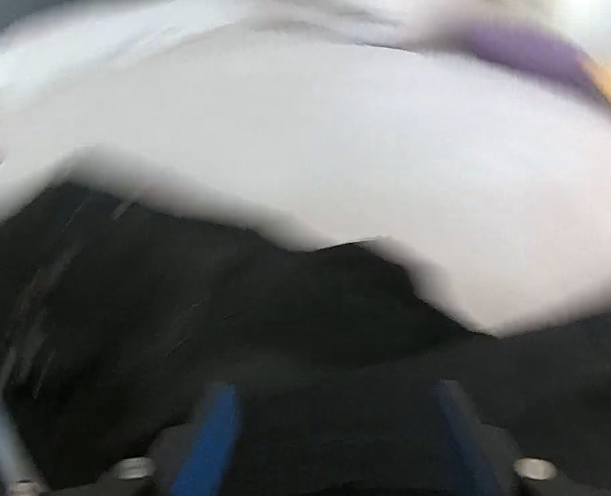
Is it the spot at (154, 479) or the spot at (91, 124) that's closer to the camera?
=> the spot at (154, 479)
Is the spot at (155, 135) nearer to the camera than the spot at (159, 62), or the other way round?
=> the spot at (155, 135)
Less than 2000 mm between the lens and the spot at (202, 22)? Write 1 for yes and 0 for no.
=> 1
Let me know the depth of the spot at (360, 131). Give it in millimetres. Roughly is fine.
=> 493 mm
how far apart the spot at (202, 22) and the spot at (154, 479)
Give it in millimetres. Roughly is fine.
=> 1295 mm
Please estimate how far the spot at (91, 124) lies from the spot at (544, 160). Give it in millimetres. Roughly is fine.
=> 641 mm
